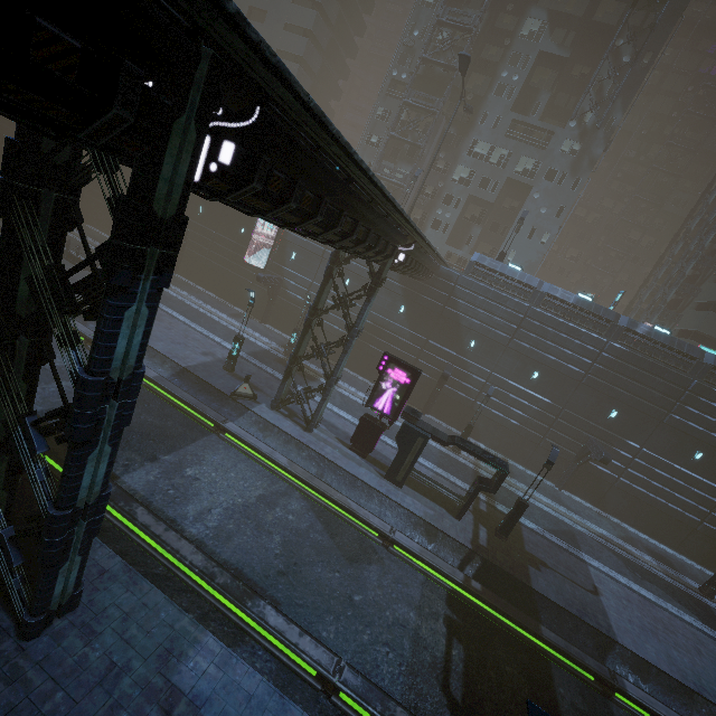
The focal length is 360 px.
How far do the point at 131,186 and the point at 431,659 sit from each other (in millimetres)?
16033

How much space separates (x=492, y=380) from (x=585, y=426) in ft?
25.1

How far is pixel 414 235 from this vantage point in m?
18.0

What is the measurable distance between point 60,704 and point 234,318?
28.8 meters

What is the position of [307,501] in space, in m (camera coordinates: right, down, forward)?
(-2.42, 6.83, 17.00)

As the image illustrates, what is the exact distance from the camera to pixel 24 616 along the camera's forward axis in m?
7.61

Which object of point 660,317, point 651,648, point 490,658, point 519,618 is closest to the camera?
point 490,658

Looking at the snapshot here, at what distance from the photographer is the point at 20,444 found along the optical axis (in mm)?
6906

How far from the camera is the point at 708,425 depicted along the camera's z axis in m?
25.4

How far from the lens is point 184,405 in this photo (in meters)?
19.4

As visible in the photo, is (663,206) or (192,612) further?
(663,206)

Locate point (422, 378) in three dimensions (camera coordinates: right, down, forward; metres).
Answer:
(5.67, 1.83, 31.58)

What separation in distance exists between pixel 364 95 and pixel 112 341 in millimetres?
86970

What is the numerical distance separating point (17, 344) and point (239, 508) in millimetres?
10371

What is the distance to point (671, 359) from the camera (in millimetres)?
25938

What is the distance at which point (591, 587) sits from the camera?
60.4 ft

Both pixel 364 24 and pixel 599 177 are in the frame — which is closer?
pixel 364 24

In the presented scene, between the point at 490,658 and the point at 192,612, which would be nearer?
the point at 192,612

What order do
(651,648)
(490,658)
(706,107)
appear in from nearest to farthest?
(490,658), (651,648), (706,107)

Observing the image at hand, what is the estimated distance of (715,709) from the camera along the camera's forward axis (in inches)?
579

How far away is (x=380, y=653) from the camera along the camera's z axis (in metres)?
11.9

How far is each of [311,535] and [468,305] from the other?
21569 millimetres

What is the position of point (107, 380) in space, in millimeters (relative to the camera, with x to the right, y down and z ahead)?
(-4401, 404, 6301)
